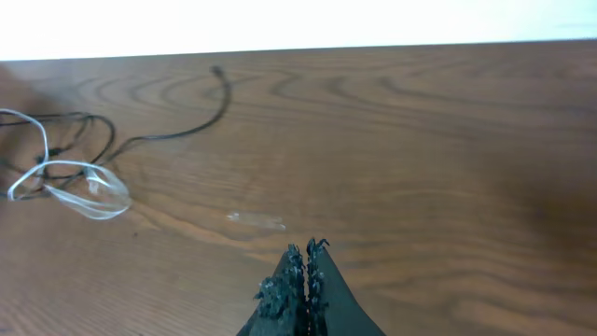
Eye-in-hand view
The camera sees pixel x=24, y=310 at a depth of 426 millimeters.
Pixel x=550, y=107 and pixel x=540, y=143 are 50 millimeters apart.
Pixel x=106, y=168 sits 523 millimeters from the camera.
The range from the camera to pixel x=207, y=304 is 349 millimeters.
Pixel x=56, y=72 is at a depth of 768 millimeters.
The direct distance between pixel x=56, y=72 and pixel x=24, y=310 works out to 607 millimeters.
